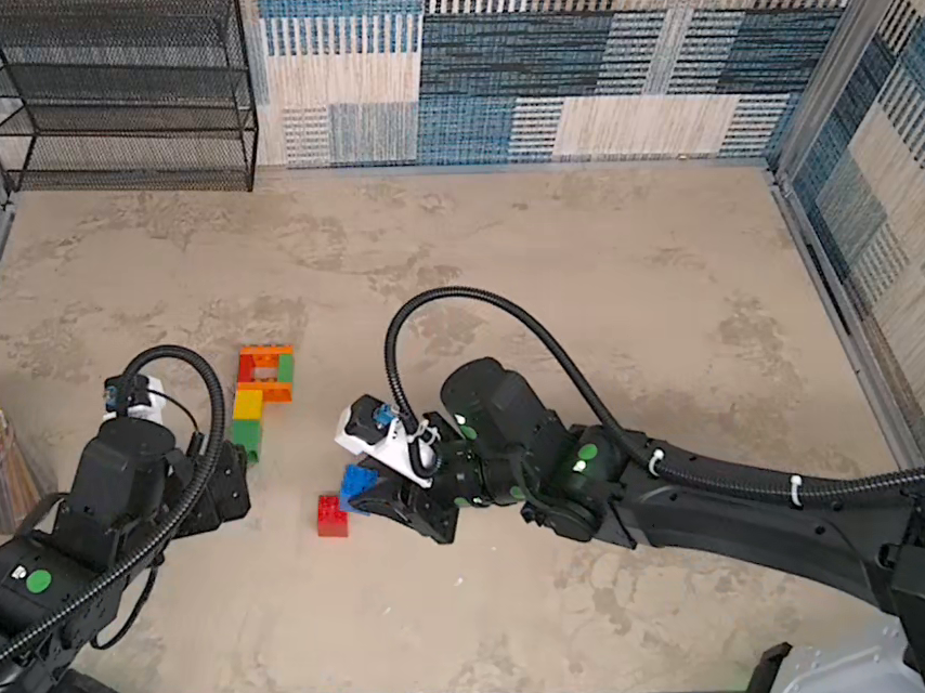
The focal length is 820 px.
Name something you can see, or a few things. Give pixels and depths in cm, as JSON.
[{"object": "black wire mesh shelf", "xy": [87, 67], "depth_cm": 112.0}]
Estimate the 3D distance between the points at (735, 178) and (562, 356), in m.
0.698
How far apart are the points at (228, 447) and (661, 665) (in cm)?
48.2
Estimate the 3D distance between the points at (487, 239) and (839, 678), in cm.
68.7
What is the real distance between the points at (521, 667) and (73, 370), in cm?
62.2
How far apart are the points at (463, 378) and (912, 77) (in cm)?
72.8
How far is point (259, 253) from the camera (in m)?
1.152
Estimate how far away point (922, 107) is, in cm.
97.3
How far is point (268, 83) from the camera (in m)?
1.157
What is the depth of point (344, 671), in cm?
80.6
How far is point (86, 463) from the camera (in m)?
0.575
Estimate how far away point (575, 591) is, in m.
0.854
